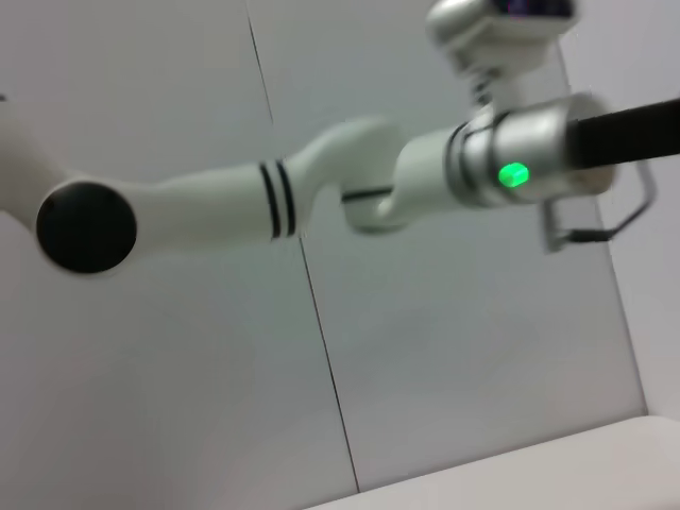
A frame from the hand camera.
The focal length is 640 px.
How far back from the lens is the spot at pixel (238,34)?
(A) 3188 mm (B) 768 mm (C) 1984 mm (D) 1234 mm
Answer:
(B)
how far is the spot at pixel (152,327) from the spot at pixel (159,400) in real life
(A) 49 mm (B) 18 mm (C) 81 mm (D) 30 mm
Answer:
(C)
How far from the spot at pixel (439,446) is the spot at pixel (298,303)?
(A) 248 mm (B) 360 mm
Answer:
(A)
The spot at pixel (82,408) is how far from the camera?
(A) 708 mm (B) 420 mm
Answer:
(A)
